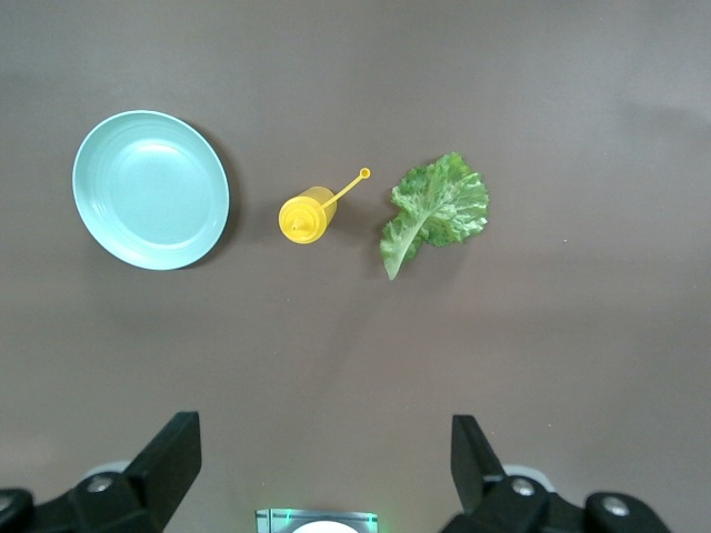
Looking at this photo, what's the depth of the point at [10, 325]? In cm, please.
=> Approx. 61.9 cm
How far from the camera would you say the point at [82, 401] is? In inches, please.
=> Approx. 25.5 in
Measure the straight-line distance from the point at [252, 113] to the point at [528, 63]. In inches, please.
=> Approx. 13.4 in
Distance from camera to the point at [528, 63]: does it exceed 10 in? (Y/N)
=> Y
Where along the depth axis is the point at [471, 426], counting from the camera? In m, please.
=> Approx. 0.136 m
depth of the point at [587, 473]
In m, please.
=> Approx. 0.660 m
